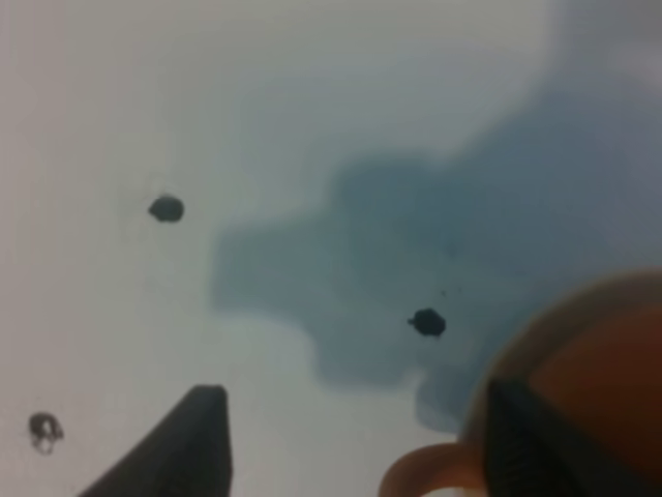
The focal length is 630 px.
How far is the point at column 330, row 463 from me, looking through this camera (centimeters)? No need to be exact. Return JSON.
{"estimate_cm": 17}
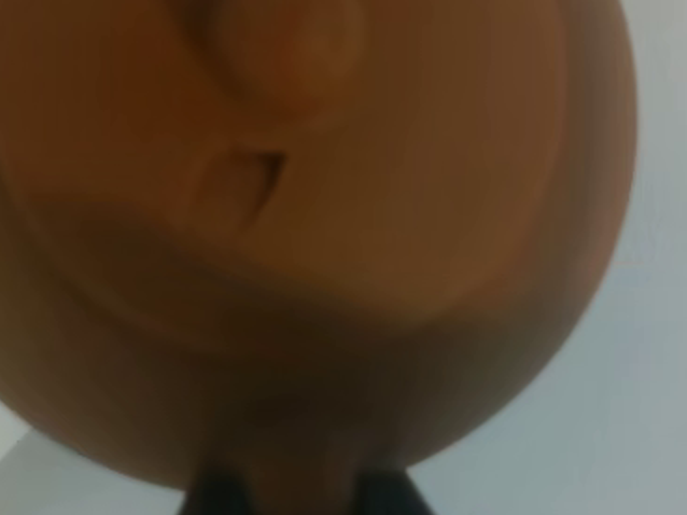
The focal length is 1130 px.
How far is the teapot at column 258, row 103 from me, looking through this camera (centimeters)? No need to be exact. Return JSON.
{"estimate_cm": 12}
